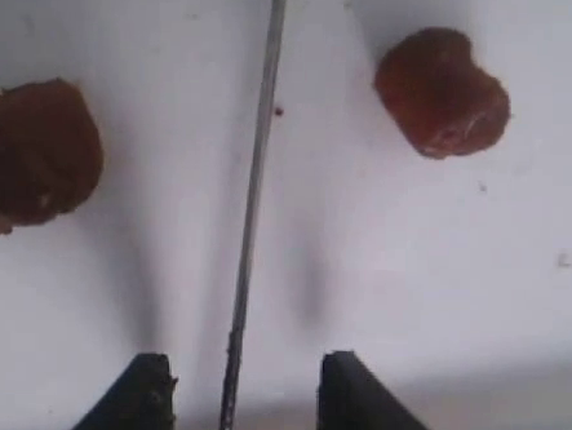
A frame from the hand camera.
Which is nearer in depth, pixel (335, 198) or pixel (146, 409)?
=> Pixel (146, 409)
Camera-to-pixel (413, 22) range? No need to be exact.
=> Approx. 13 centimetres
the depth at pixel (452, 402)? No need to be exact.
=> Approx. 14 centimetres
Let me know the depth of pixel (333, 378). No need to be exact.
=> Approx. 10 centimetres
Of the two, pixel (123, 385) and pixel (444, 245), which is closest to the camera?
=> Pixel (123, 385)
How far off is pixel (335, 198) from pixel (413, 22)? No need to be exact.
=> Approx. 4 centimetres
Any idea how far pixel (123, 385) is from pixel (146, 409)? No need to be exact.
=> Approx. 1 centimetre
